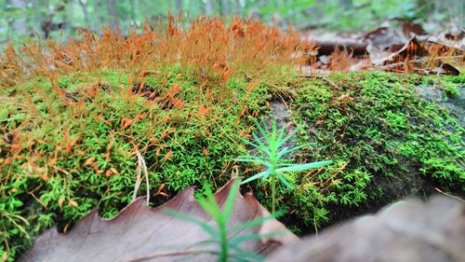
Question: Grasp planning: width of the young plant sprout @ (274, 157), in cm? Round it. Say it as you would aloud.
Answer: four centimetres

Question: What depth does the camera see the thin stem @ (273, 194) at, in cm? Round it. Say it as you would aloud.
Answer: twenty-three centimetres

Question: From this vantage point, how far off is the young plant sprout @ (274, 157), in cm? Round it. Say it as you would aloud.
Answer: twenty-three centimetres

